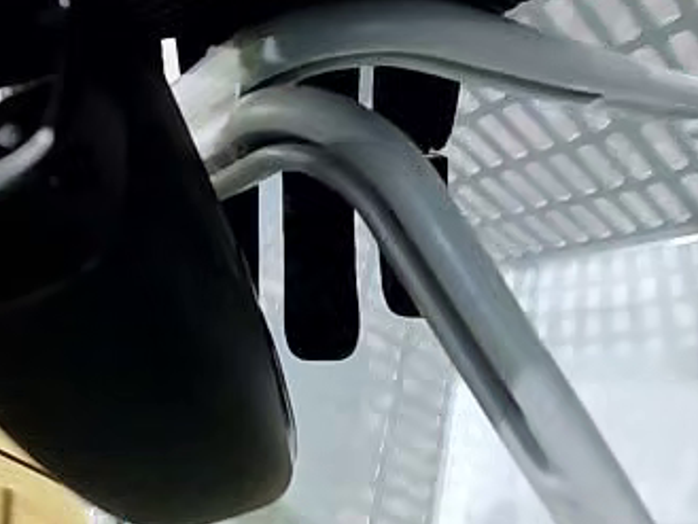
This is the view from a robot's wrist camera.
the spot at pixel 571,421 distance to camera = 9.0 cm
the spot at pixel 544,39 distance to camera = 10.1 cm
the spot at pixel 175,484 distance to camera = 7.2 cm
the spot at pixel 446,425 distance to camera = 40.5 cm
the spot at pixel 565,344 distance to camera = 36.1 cm
